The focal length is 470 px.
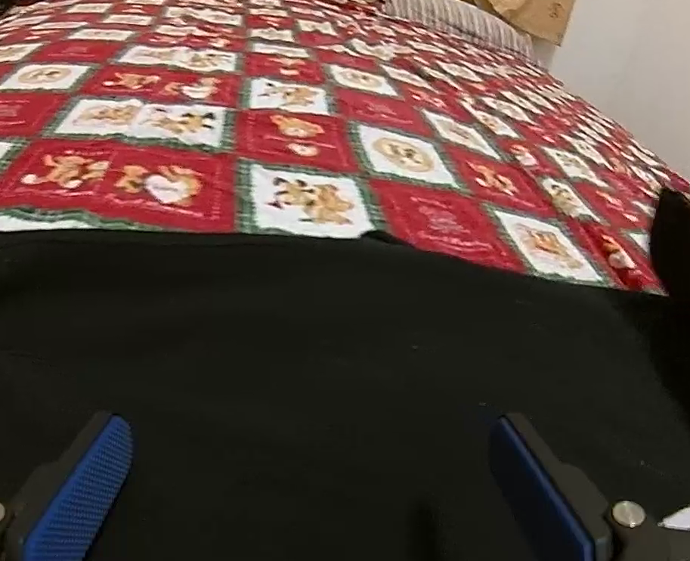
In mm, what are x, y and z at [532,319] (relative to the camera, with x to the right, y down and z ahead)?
(98, 20, 228)

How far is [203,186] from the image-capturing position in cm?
26.6

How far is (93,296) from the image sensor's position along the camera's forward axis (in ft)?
0.526

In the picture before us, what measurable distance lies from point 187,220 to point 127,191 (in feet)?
0.150

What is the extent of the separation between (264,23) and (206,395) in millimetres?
795

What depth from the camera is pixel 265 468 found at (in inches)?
5.34

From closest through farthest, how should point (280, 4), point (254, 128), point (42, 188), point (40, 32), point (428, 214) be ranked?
1. point (42, 188)
2. point (428, 214)
3. point (254, 128)
4. point (40, 32)
5. point (280, 4)

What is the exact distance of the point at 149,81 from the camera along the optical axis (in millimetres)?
388

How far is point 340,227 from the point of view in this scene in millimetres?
270

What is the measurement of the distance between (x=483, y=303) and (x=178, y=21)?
702 mm

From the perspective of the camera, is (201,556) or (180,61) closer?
(201,556)

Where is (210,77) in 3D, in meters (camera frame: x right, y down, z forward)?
(-0.132, -0.204, 0.420)

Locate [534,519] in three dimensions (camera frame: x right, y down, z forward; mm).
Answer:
(40, 49, 82)

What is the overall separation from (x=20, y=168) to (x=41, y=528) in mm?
257

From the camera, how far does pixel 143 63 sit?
1.403 feet

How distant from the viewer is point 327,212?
0.909 feet

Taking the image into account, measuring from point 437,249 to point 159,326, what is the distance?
0.178m

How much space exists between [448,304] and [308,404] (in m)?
0.091

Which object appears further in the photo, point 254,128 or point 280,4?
point 280,4

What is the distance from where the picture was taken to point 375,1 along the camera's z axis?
155.9cm

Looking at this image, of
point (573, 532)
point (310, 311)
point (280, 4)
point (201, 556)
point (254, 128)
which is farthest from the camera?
point (280, 4)

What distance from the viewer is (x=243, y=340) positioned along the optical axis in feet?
0.562
